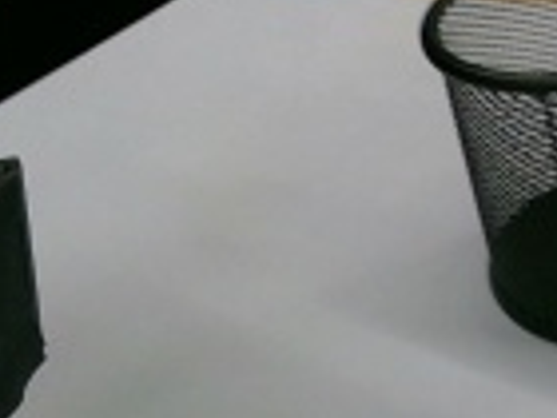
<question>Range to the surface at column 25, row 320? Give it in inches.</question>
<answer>Approx. 3.7 in</answer>
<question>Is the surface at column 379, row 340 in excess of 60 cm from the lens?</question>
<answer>No</answer>
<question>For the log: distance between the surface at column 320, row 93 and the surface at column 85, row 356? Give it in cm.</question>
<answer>Approx. 18.7 cm</answer>
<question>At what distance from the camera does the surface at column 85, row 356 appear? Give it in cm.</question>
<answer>Approx. 33.1 cm</answer>
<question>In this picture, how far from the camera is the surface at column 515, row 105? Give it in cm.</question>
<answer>Approx. 21.6 cm</answer>
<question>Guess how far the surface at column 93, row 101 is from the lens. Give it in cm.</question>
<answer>Approx. 52.9 cm</answer>
